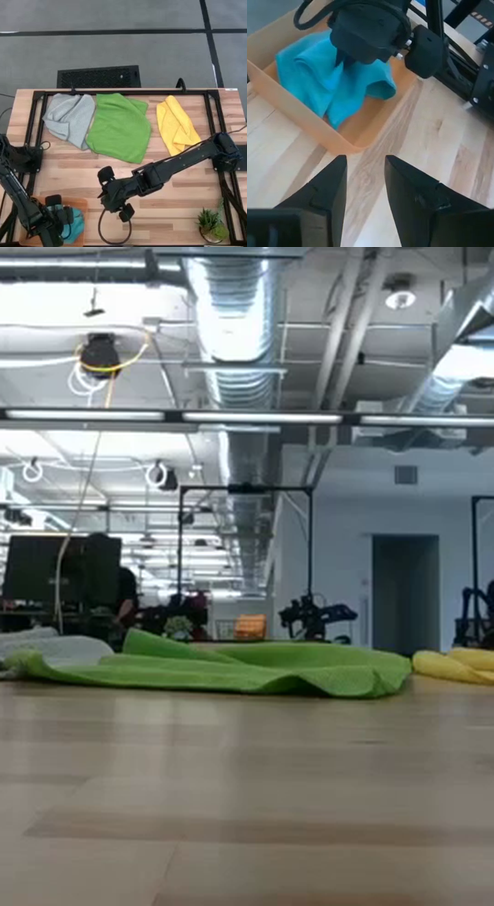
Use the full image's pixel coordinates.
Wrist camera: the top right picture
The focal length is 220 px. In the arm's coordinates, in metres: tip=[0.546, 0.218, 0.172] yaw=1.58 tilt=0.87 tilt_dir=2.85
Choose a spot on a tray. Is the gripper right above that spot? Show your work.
Tray: at (296, 112)
Where the gripper would land: (303, 204)
Offset right in the image ≈ -0.023 m
Offset up in the image ≈ 0.101 m
Image right, in the arm's axes = (cos(yaw), sin(yaw)) = (cos(1.58), sin(1.58)) = (-0.009, 1.000)
Image up, in the arm's axes = (-sin(yaw), cos(yaw)) = (-1.000, -0.009)
Move = offset right × image right + offset up × image up = -0.023 × (-0.009, 1.000) + 0.101 × (-1.000, -0.009) = (-0.101, -0.024) m
Target = tip + move = (0.546, 0.218) + (-0.101, -0.024) = (0.445, 0.194) m
Distance to move = √((-0.101)² + (-0.024)²) = 0.104 m
Lined up (within 0.02 m)? 0.104 ≥ 0.02, so no
